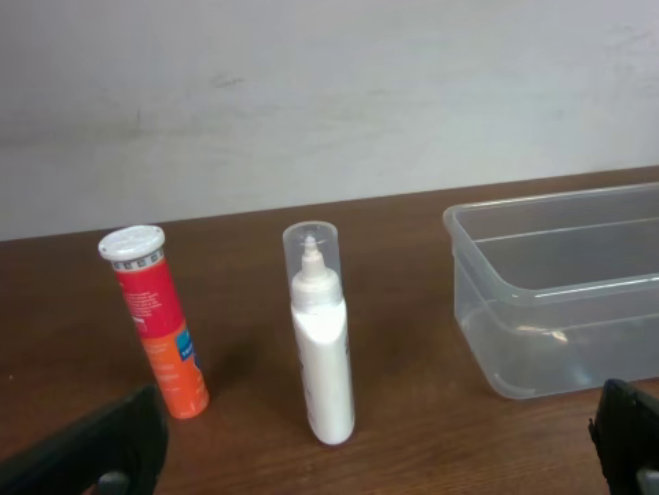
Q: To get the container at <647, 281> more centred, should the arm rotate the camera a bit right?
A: yes
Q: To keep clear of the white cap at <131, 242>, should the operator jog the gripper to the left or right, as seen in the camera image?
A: right
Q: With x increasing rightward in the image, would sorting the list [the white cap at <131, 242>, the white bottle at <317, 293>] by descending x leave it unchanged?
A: no
